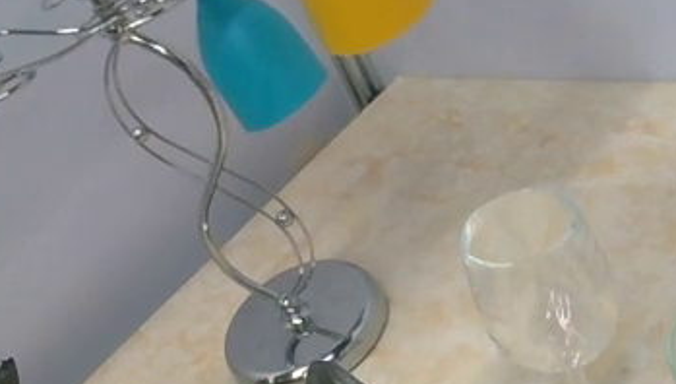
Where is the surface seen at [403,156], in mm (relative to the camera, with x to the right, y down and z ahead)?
(63, -35, 896)

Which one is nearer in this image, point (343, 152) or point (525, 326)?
point (525, 326)

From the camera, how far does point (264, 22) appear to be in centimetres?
62.3

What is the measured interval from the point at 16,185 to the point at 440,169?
41.7 centimetres

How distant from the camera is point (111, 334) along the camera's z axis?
2.919 feet

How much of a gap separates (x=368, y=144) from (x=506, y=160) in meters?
0.179

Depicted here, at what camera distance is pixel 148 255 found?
2.991 feet

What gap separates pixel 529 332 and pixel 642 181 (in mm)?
309

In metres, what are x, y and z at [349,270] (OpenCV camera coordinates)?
(0.007, 0.069, 0.742)

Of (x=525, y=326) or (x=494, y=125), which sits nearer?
(x=525, y=326)

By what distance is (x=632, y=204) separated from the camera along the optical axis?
698 mm

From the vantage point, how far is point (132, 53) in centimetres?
87.3

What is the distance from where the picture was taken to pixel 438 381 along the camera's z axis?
0.625m

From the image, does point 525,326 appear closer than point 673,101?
Yes

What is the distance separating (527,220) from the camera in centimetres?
45.9

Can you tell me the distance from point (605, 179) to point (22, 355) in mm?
573

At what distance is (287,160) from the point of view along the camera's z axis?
1.034 m

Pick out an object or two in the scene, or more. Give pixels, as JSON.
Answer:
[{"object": "wine glass rack", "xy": [303, 330]}, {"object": "blue wine glass", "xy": [250, 43]}]
